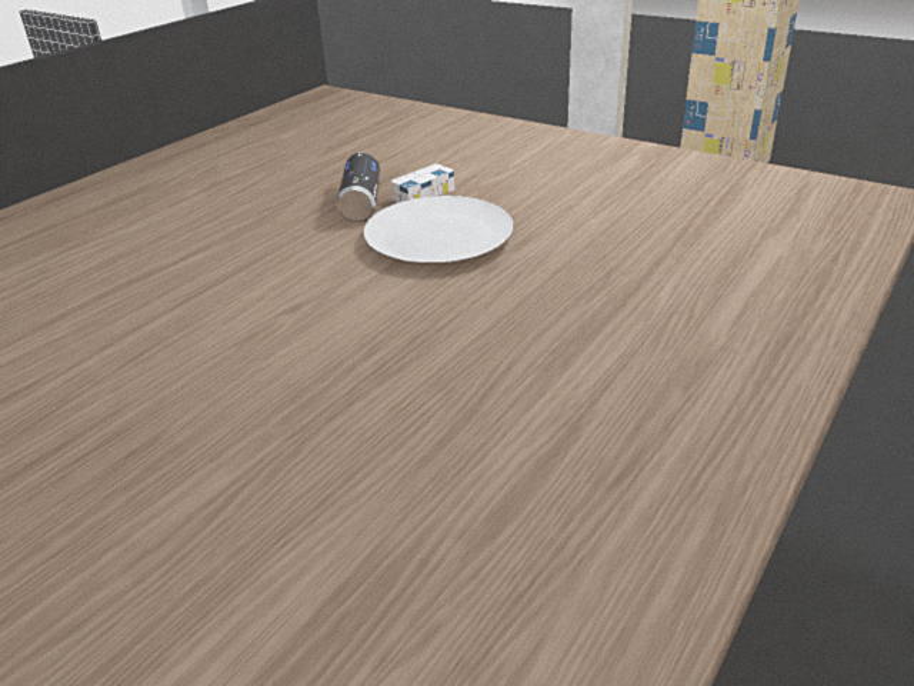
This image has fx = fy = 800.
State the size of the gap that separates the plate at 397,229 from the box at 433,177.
About 1.0 cm

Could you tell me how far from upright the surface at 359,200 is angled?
About 0°

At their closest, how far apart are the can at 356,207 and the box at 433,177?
About 1.9 cm

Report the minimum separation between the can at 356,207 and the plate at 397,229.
About 0.9 cm

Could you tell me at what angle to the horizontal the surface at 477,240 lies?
About 1°

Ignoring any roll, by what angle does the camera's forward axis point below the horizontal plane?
About 34°

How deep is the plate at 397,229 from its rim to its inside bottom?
About 1.3 cm

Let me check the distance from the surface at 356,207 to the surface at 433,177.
About 12.8 cm

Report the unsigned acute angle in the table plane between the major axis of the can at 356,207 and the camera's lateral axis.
About 89°

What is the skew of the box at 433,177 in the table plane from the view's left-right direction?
About 43°

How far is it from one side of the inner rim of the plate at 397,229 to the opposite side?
About 19.1 cm

